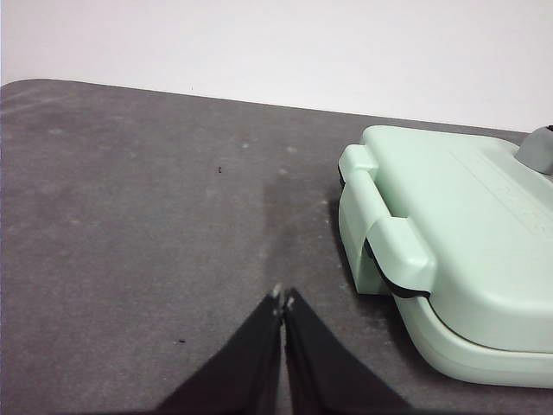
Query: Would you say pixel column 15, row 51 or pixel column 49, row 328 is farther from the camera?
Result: pixel column 15, row 51
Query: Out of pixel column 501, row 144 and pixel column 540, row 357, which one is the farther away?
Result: pixel column 501, row 144
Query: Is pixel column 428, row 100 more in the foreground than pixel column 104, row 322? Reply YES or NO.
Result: NO
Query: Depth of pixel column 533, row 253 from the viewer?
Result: approximately 22.9 cm
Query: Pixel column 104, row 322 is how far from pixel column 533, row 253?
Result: approximately 26.6 cm
